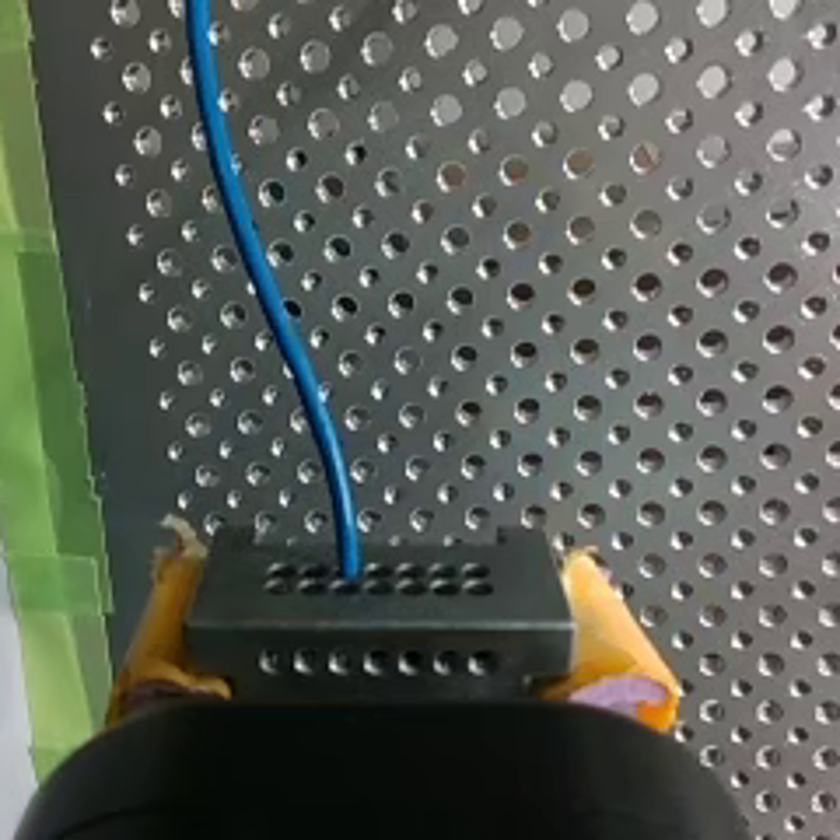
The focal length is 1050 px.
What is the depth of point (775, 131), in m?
0.318
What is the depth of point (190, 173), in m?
0.355
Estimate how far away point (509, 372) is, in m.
0.360
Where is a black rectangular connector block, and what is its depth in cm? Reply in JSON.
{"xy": [446, 628], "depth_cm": 10.6}
